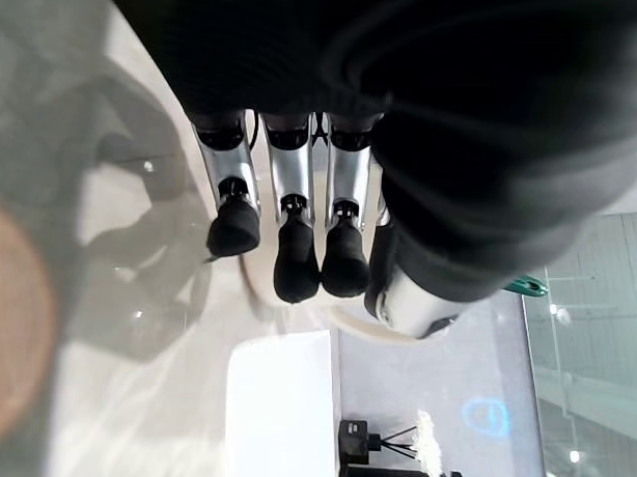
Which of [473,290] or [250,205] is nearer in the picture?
[473,290]

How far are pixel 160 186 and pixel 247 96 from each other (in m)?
0.111

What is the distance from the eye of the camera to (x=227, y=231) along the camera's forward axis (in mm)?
119

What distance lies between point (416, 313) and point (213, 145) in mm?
92

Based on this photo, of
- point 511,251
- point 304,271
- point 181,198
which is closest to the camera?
point 511,251

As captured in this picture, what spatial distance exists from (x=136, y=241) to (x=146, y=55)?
0.088 meters

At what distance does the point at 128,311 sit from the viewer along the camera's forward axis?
0.469 feet

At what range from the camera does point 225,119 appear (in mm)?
109

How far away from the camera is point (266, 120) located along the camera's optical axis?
0.126 m

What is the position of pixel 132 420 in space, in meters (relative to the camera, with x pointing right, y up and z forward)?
(-0.082, -0.080, 0.141)

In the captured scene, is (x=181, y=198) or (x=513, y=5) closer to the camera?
(x=513, y=5)

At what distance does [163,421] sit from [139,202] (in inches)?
4.18

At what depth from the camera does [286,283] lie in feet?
0.413

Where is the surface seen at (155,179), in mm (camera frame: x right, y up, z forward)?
(-80, 28, 163)

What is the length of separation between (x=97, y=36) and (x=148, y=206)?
70 mm

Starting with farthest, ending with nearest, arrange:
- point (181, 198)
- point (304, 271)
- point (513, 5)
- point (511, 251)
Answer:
point (181, 198) > point (304, 271) > point (511, 251) > point (513, 5)

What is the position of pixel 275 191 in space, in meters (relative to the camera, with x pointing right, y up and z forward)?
(-0.020, 0.022, 0.151)

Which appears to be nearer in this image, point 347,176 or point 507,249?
point 507,249

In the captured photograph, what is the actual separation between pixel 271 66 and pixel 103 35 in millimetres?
116

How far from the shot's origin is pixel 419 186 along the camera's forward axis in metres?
0.064

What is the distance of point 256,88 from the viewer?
2.88 inches

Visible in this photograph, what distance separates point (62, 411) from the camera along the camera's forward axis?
0.372ft

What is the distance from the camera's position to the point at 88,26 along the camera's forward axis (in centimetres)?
13.5
